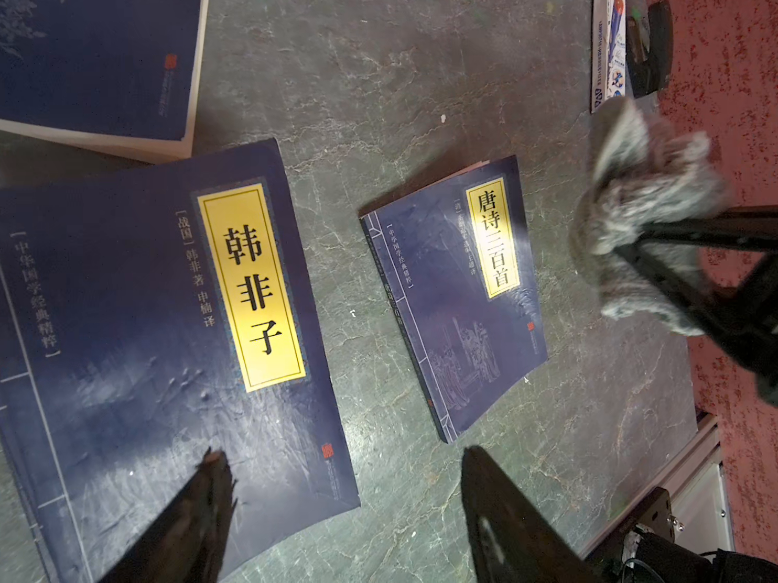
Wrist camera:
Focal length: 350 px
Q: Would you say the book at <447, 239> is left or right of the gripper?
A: Right
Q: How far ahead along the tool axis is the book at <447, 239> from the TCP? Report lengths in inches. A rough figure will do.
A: 8 inches
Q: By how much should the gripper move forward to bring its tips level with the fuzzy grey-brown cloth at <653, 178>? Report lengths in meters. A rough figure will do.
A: 0.11 meters
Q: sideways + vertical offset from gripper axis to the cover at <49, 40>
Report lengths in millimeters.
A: Left: 139 millimeters / up: 102 millimeters
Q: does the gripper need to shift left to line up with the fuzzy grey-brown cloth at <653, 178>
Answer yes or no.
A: No
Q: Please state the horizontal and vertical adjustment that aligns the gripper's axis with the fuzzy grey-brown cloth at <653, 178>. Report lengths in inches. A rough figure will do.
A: Right: 6 inches / up: 2 inches
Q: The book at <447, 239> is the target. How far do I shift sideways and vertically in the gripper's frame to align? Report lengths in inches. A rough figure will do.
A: Right: 3 inches / down: 1 inch
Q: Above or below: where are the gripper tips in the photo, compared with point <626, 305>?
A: Below
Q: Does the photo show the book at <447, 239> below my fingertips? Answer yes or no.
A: No
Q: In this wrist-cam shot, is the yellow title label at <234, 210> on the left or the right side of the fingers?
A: Left
